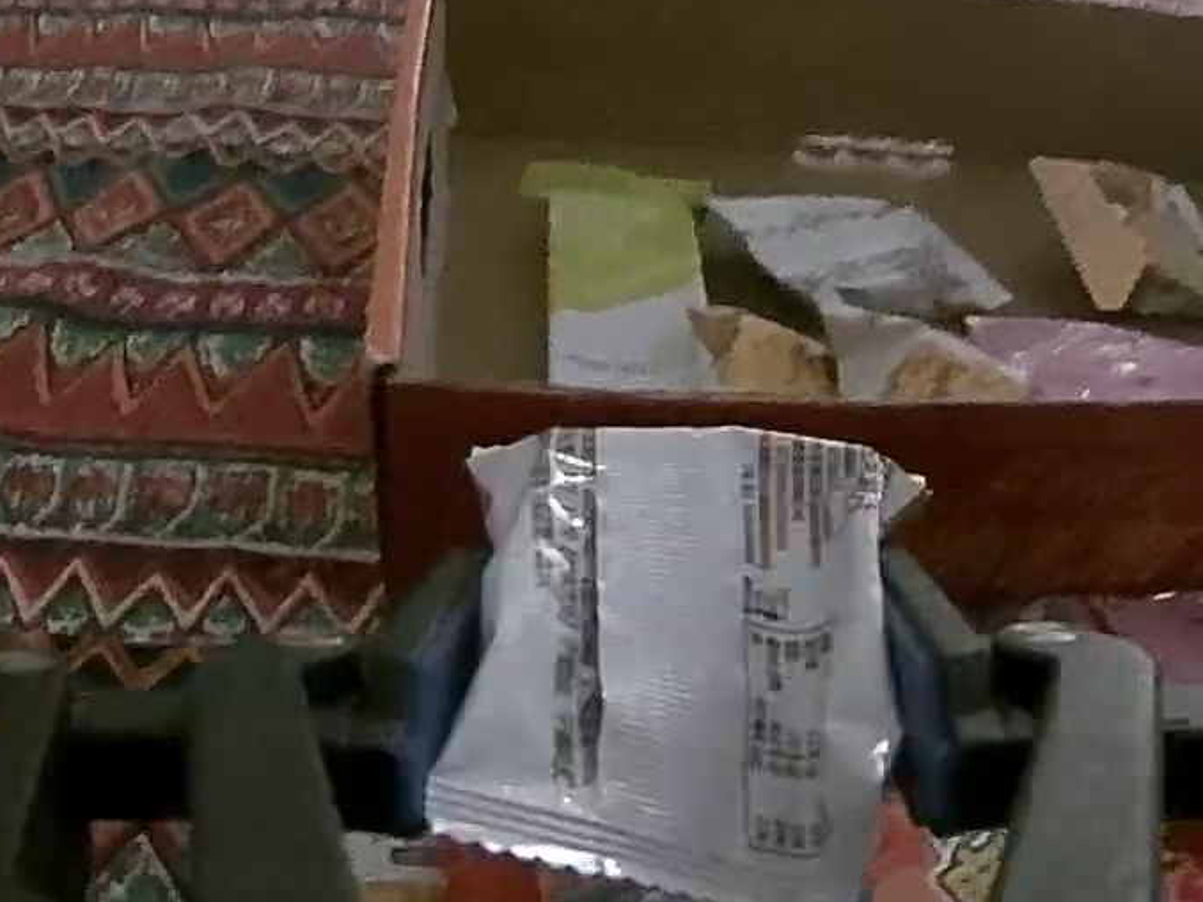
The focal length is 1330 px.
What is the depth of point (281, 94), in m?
0.464
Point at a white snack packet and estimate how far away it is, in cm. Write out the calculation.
Location: (676, 711)
Edge pixels: (484, 648), (891, 700)
Span in pixels = √((891 − 484)² + (700 − 648)²) = 410 px
Actual span ≈ 3.8 cm
Distance = focal length × actual span ÷ span in pixels = 1330 × 3.8 ÷ 410 = 12.3 cm
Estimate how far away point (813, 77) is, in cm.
46.3
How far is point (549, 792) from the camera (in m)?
0.111
